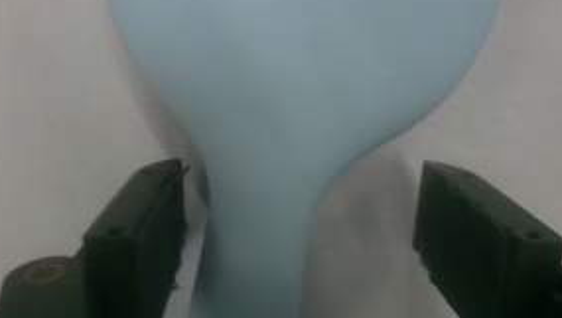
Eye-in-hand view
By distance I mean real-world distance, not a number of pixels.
est. distance the spot at (314, 97) to the spot at (505, 307) = 0.04 m
the spot at (129, 299) depth estimate = 0.06 m
depth at the spot at (64, 137) = 0.11 m
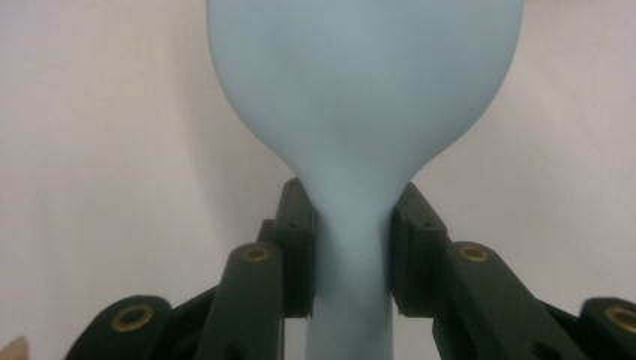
est. distance the spot at (201, 146) to the spot at (290, 134) = 0.10 m
the spot at (477, 156) depth estimate = 0.17 m
depth at the spot at (420, 59) = 0.07 m
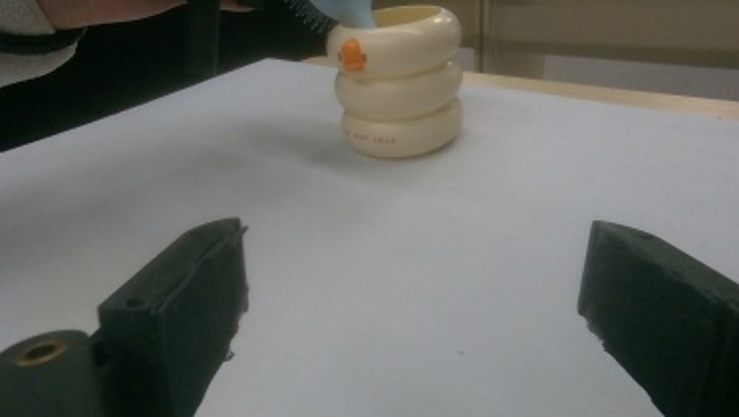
est. distance the spot at (163, 308) to the spot at (410, 18) = 0.34 m
the spot at (678, 70) depth estimate = 1.38 m
depth at the spot at (541, 247) = 0.24 m
